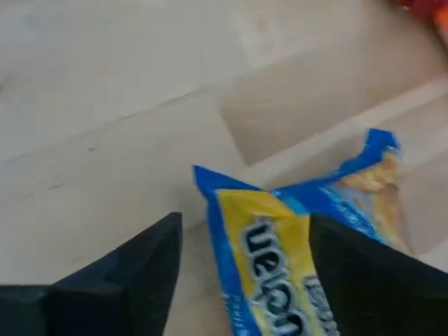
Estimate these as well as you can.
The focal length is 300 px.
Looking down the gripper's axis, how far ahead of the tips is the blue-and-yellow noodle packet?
1.0 cm
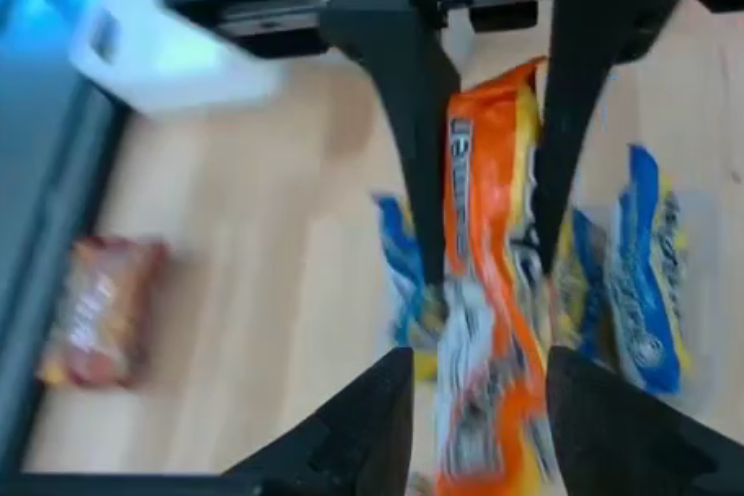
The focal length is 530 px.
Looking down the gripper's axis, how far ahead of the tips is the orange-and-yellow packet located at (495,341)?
3.3 cm
